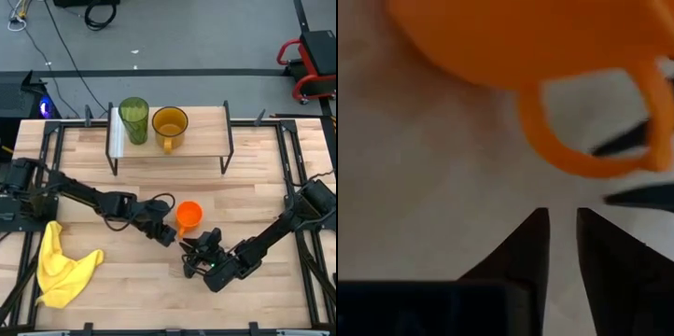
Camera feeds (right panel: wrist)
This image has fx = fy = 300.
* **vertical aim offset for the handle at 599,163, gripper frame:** 1.9 cm up.
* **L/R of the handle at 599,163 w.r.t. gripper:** Right.
